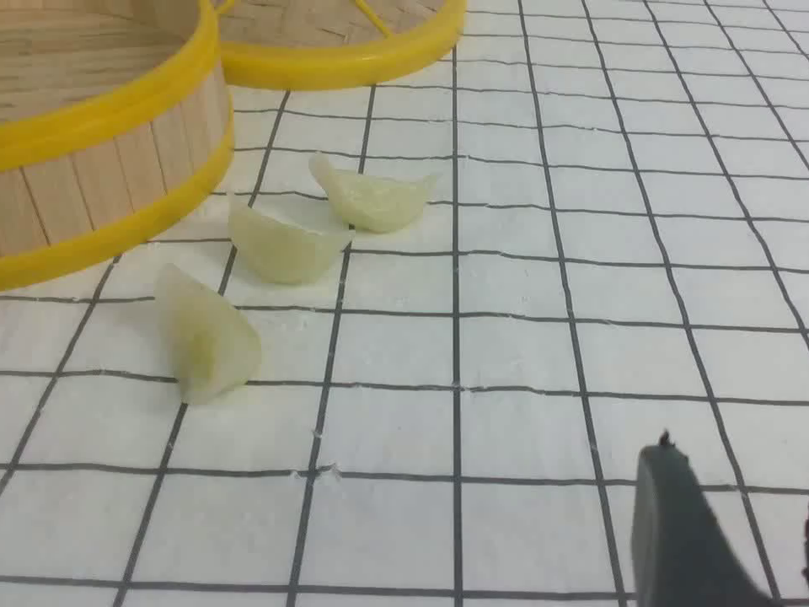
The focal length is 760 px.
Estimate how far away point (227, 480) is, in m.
0.251
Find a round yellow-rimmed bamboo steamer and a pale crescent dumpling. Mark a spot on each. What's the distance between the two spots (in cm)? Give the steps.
Round yellow-rimmed bamboo steamer: at (66, 127), depth ≈ 28.8 cm
Pale crescent dumpling: at (208, 346), depth ≈ 27.0 cm
Gap across the image ≈ 10.0 cm
Depth gap = 28.8 − 27.0 = 1.8 cm
Straight-line distance = √(gap across the image² + depth gap²) = √(10.0² + 1.8²) = 10.2 cm
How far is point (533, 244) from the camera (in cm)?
35.0
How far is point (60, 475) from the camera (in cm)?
24.9
